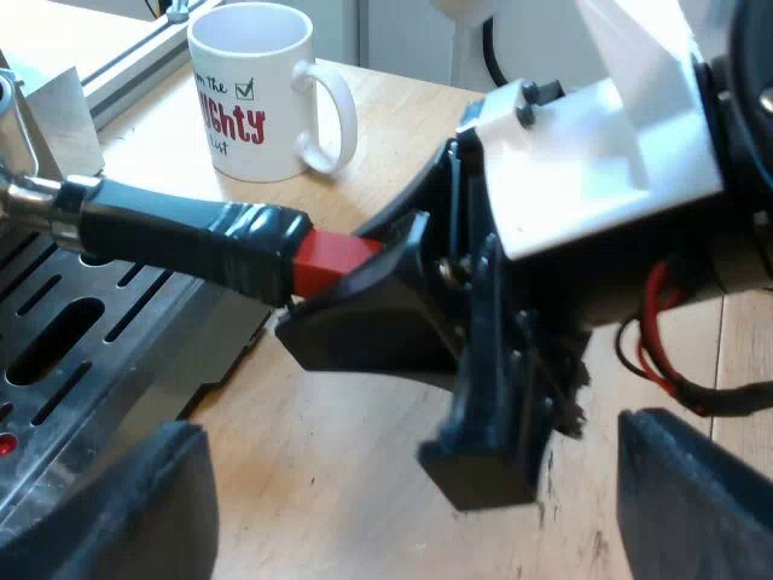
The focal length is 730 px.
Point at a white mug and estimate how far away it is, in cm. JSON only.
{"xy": [253, 91], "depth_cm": 46.9}
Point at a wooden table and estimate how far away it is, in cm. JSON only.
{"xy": [337, 483], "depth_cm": 34.8}
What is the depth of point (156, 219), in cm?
23.2
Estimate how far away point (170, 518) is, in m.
0.101
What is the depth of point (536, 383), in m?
0.176
